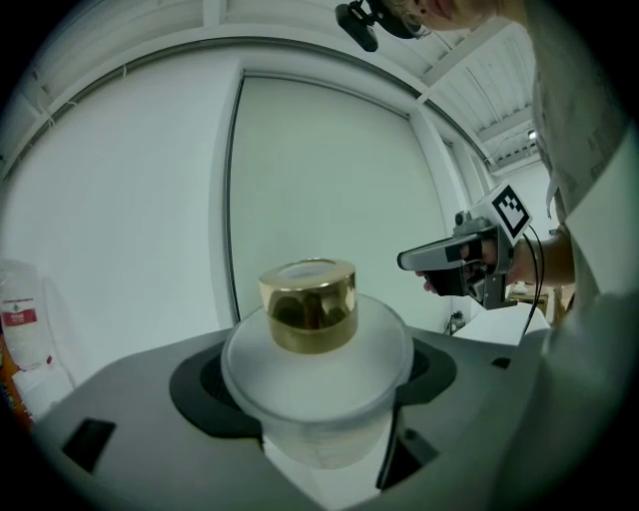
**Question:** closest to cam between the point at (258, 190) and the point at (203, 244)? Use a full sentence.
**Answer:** Of the point at (203, 244) and the point at (258, 190), the one nearer the lens is the point at (203, 244).

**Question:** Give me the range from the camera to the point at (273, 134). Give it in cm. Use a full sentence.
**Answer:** From the lens, the point at (273, 134) is about 62.8 cm away.

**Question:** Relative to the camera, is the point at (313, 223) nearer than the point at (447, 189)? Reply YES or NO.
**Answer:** YES.

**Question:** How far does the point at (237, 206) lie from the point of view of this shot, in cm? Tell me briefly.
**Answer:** The point at (237, 206) is at a depth of 53.8 cm.

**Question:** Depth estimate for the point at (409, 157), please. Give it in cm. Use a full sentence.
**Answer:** Relative to the camera, the point at (409, 157) sits at a depth of 102.5 cm.

